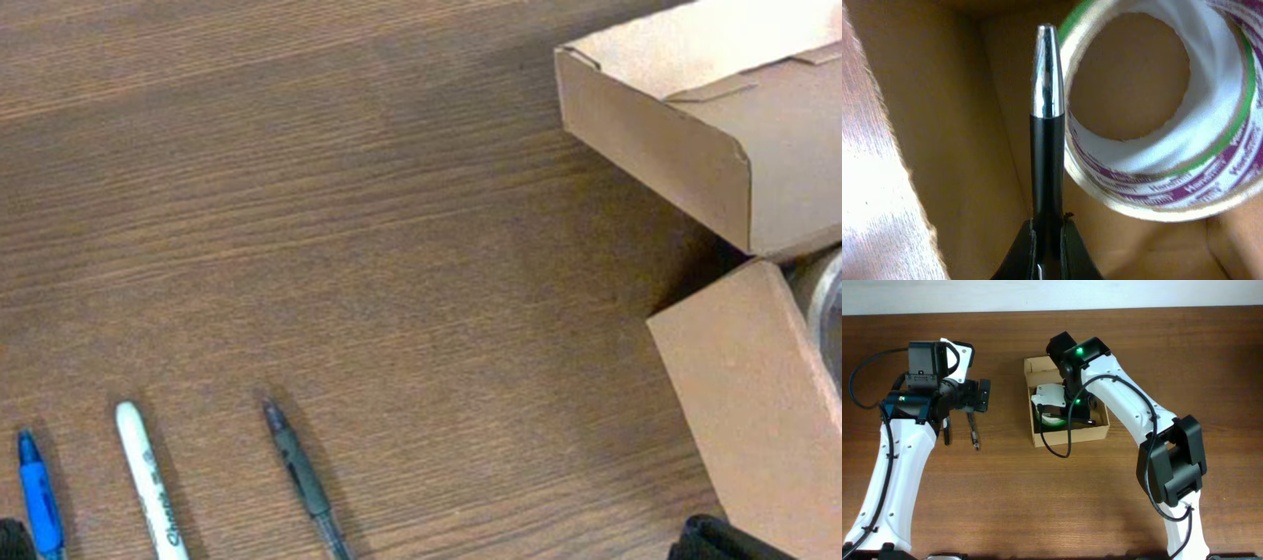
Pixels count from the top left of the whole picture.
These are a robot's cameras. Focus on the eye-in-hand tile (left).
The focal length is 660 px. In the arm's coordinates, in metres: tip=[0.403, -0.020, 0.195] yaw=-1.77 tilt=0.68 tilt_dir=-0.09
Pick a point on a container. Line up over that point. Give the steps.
Container: pixel (764, 422)
Going straight down, the gripper lands at: (400, 493)
Error right in the image ≈ 0.130 m
Error up in the image ≈ 0.027 m
Image right, in the arm's axes = (cos(yaw), sin(yaw)) = (cos(-1.77), sin(-1.77)) = (-0.198, -0.980)
Image up, in the arm's axes = (-sin(yaw), cos(yaw)) = (0.980, -0.198)
Move = error right · image right + error up · image up = 0.130 · (-0.198, -0.980) + 0.027 · (0.980, -0.198) = (0.001, -0.133) m
Target = tip + move = (0.403, -0.020) + (0.001, -0.133) = (0.404, -0.153) m
Length of the move = √(0.001² + (-0.133)²) = 0.133 m
Already lined up (within 0.02 m)? 0.133 ≥ 0.02, so no
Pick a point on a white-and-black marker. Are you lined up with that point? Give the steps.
White-and-black marker: pixel (155, 522)
Going straight down, the gripper lands at: (400, 493)
Error right in the image ≈ -0.107 m
Error up in the image ≈ -0.014 m
Image right, in the arm's axes = (cos(yaw), sin(yaw)) = (cos(-1.77), sin(-1.77)) = (-0.198, -0.980)
Image up, in the arm's axes = (-sin(yaw), cos(yaw)) = (0.980, -0.198)
Move = error right · image right + error up · image up = -0.107 · (-0.198, -0.980) + (-0.014) · (0.980, -0.198) = (0.007, 0.108) m
Target = tip + move = (0.403, -0.020) + (0.007, 0.108) = (0.410, 0.088) m
Length of the move = √(0.007² + 0.108²) = 0.108 m
Lined up (within 0.02 m)? 0.108 ≥ 0.02, so no
